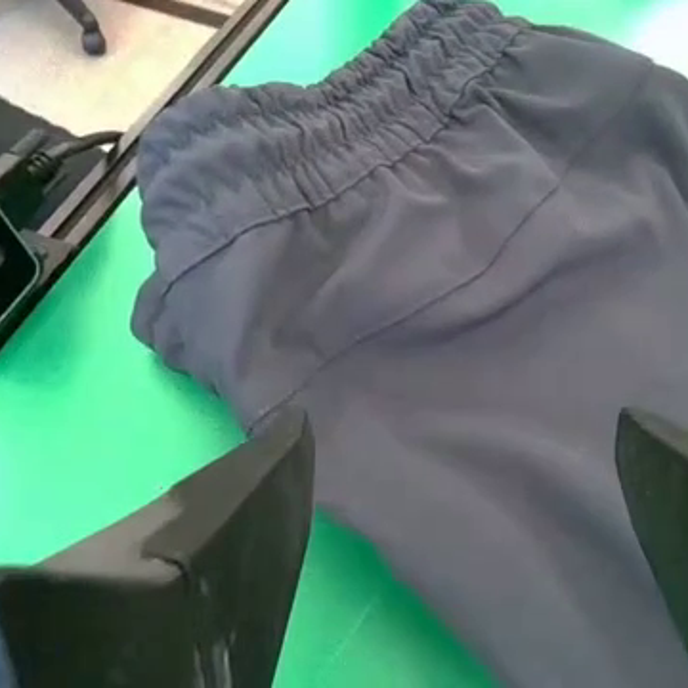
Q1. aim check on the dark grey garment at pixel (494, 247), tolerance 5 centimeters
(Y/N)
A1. Y

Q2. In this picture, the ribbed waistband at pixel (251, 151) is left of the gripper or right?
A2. left

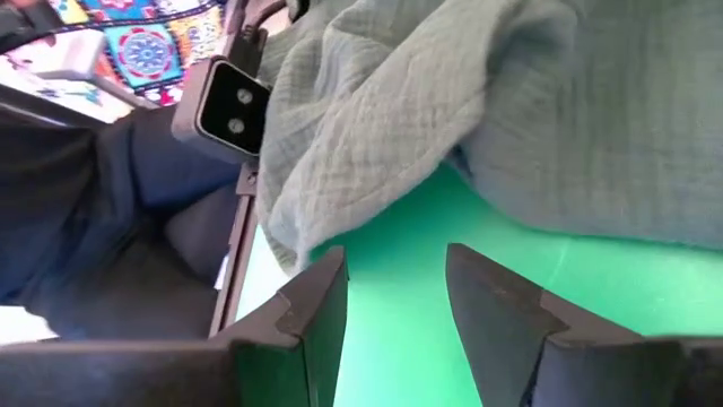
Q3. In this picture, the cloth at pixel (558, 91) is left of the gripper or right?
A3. right

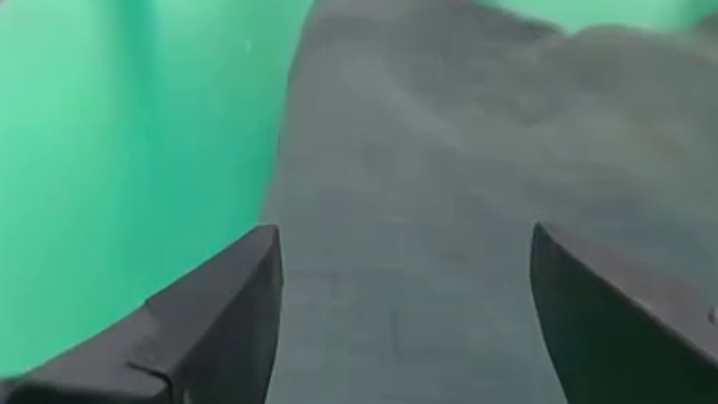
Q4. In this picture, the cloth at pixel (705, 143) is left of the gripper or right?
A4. right

